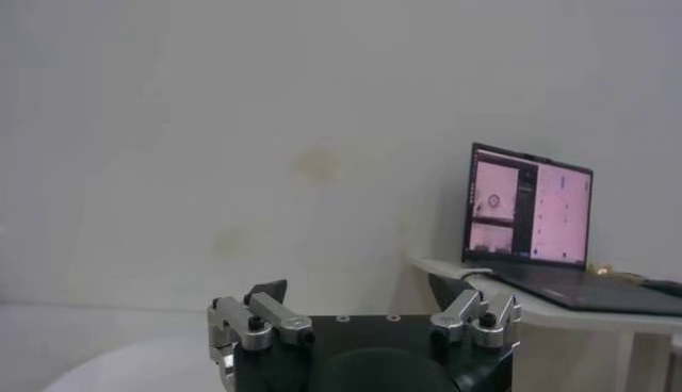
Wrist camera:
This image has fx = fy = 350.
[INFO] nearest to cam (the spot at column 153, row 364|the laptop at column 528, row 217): spot at column 153, row 364
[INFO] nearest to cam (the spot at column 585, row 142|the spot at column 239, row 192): spot at column 239, row 192
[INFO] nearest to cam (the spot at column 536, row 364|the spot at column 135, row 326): spot at column 135, row 326
